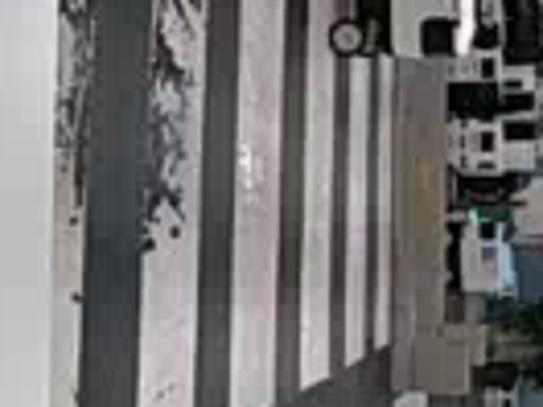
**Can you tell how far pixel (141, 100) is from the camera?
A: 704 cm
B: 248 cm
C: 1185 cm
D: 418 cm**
B

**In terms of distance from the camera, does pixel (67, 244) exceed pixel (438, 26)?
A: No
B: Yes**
A

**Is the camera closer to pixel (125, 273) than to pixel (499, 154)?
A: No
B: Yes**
B

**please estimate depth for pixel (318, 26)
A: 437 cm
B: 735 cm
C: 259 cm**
A

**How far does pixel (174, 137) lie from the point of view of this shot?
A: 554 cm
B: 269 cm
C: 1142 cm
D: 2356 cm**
B

